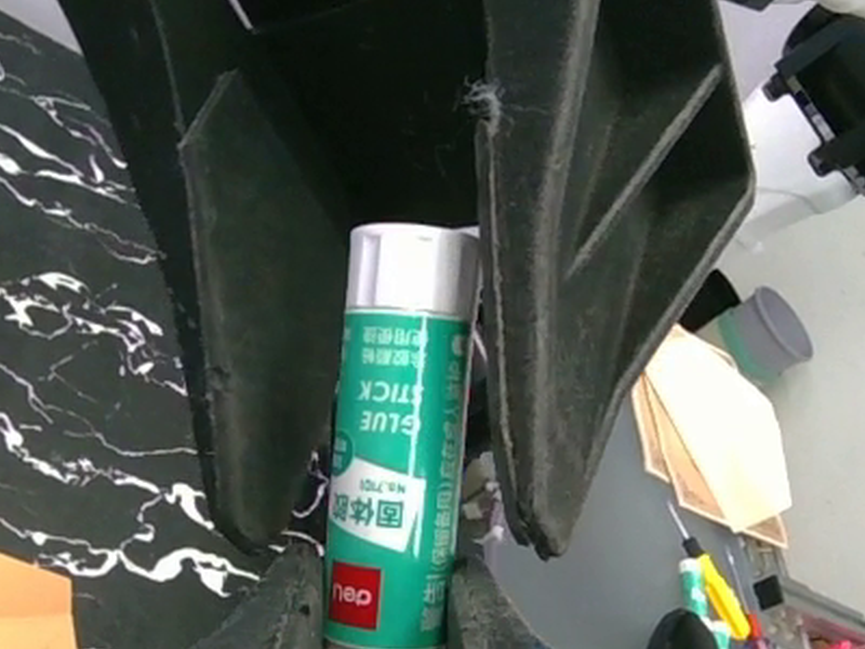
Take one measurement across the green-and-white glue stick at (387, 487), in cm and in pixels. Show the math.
Physical size ~ 1.8 cm
Edges: (329, 482), (456, 493)
Size in pixels = sqrt((456 - 329)**2 + (493 - 482)**2) = 127 px
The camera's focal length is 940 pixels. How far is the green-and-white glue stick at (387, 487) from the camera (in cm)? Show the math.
Distance from the camera = focal length * physical size / size in pixels = 940 * 1.8 / 127 = 13.3 cm
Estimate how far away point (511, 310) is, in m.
0.119
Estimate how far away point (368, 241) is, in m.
0.131
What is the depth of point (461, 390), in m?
0.135
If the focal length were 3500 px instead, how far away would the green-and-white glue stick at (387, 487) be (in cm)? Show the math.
Distance from the camera = focal length * physical size / size in pixels = 3500 * 1.8 / 127 = 49.6 cm
